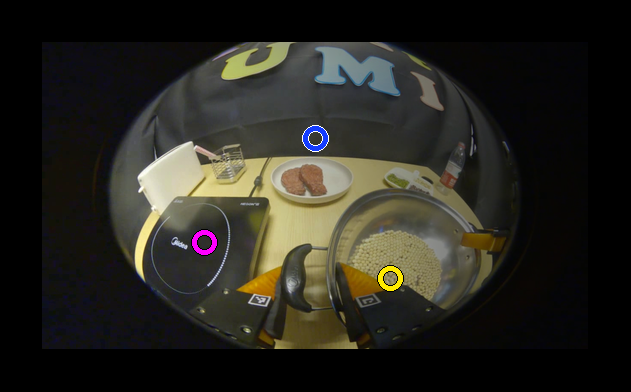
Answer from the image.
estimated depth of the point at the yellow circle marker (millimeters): 143
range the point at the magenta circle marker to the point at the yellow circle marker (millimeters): 285
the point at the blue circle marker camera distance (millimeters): 512
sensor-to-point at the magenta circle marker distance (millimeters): 146
